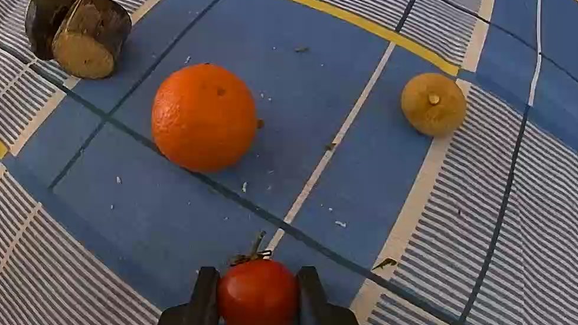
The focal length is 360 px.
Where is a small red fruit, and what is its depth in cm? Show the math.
Pixel: (258, 297)
Edges: (226, 324), (288, 268)
Size in pixels = sqrt((288 - 226)**2 + (324 - 268)**2) = 84 px
Actual size ~ 2.7 cm
Distance from the camera = focal length * actual size / size in pixels = 360 * 2.7 / 84 = 11.6 cm
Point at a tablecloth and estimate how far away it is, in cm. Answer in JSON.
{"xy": [559, 241], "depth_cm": 11.6}
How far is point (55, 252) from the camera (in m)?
0.134
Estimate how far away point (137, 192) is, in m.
0.142
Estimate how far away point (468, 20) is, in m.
0.162
